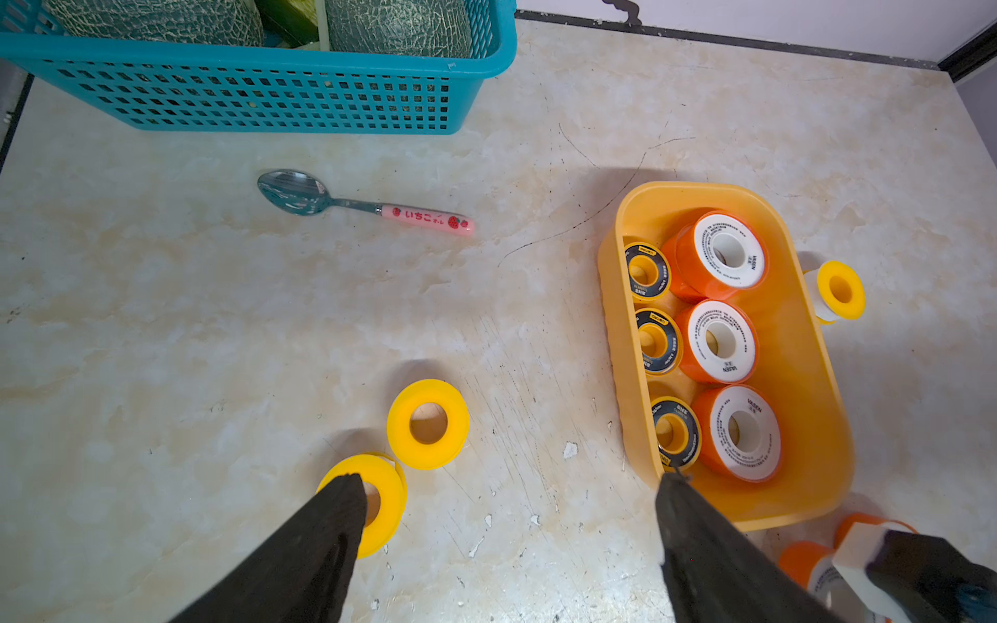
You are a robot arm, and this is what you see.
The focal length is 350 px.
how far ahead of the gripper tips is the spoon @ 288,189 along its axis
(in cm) Around 22.5 cm forward.
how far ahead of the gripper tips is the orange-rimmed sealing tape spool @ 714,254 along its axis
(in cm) Around 23.4 cm forward.
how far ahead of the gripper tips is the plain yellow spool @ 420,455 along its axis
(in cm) Around 10.4 cm forward.
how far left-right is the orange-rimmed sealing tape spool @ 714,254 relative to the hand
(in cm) Should be 19.1 cm right.
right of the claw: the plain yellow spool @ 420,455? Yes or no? No
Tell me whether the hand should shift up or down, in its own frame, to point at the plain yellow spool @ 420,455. You'd move down.
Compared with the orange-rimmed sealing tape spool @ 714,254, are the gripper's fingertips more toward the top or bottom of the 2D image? The gripper's fingertips are closer to the bottom edge than the orange-rimmed sealing tape spool @ 714,254.
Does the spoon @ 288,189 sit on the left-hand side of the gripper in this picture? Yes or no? Yes
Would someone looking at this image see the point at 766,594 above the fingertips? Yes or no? No.
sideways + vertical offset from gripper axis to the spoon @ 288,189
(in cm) It's 17.1 cm left and 3.5 cm up.
